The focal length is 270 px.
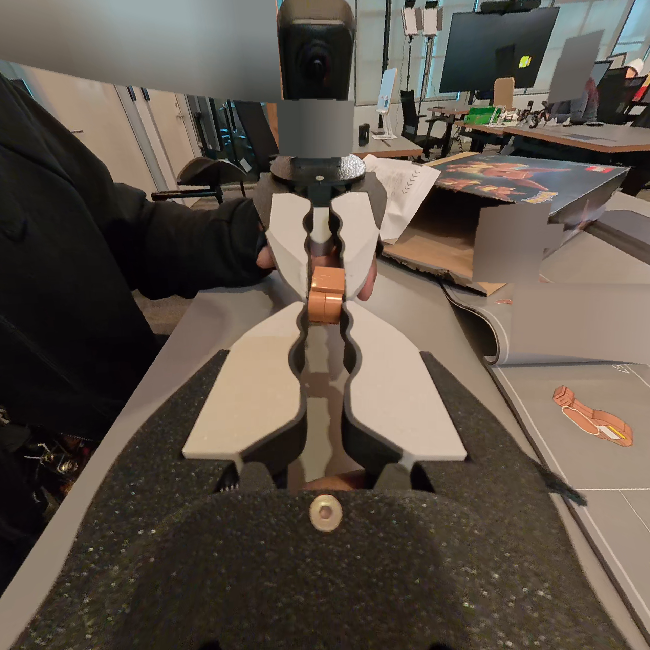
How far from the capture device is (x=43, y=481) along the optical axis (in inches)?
6.61

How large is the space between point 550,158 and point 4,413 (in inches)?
121.48

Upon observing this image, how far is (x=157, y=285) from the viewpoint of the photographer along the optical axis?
0.359 m

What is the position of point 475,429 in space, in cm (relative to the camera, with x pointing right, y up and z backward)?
(3.8, -2.7, -6.9)

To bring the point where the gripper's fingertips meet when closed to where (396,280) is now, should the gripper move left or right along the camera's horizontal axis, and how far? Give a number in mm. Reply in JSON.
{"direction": "right", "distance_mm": 90}

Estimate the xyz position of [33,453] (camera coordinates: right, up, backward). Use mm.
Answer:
(-176, -77, -164)

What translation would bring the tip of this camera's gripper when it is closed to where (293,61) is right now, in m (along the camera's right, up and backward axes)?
(-0.019, 0.148, -0.019)

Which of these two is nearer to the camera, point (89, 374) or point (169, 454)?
point (169, 454)

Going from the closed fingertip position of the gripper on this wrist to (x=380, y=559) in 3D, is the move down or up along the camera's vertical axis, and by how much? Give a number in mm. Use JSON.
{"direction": "down", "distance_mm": 48}

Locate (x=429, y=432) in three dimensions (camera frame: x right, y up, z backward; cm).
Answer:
(2.6, -2.7, -6.9)

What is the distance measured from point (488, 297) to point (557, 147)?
2724mm

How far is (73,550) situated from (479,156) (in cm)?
67.2

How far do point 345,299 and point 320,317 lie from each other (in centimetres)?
1.8

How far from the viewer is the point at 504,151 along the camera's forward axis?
8.877 ft

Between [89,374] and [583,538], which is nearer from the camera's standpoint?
[583,538]

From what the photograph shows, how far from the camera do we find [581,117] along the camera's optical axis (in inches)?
94.62

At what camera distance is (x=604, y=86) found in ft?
10.024

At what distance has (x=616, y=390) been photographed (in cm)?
20.3

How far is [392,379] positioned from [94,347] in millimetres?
245

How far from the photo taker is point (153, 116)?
268.6 cm

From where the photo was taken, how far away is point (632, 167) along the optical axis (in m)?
1.855

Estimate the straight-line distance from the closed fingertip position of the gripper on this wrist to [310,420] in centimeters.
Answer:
10.0

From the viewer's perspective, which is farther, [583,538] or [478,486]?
[583,538]

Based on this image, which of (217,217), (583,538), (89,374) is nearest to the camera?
(583,538)

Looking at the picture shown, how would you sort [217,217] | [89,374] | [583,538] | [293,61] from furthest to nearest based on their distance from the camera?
[217,217] > [89,374] > [293,61] > [583,538]

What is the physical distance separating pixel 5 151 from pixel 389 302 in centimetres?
33.2

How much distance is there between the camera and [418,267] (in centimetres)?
34.1
